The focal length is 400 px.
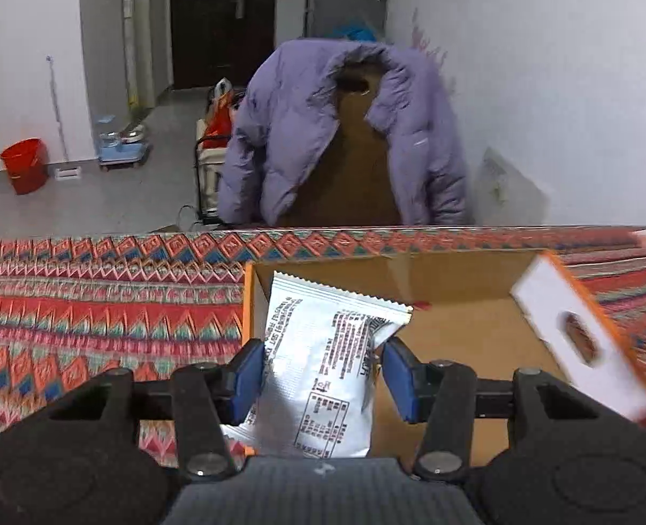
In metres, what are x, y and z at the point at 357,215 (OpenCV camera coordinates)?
(0.099, -0.137, 1.154)

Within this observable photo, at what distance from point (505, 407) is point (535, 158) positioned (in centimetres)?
121.3

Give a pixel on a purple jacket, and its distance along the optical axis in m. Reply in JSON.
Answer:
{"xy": [300, 124], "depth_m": 0.990}

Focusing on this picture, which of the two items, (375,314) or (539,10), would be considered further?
(539,10)

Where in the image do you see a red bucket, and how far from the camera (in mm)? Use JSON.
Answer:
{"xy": [27, 165], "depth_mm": 1973}

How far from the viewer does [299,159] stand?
103.1 cm

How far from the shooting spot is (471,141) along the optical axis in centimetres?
147.0

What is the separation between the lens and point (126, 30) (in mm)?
2552

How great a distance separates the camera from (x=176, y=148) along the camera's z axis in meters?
2.632

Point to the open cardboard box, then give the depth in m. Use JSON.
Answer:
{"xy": [463, 321], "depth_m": 0.396}

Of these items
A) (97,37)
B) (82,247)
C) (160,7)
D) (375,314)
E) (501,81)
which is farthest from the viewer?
(160,7)

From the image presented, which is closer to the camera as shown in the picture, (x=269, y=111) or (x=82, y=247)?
(x=82, y=247)

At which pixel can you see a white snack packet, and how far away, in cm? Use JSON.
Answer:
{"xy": [324, 364], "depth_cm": 14.2}

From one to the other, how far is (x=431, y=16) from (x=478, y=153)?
846 millimetres

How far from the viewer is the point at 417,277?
0.393 m

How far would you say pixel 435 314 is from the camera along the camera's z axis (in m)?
0.402

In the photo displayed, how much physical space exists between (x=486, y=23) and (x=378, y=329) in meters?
1.539

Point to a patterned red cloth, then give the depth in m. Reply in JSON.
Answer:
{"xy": [88, 278], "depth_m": 0.413}

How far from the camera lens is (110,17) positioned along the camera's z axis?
2146mm

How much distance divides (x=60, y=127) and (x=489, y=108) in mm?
2467

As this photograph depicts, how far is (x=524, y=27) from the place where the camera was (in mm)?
1012

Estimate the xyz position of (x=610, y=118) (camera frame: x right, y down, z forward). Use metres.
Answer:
(0.706, -0.348, 0.747)
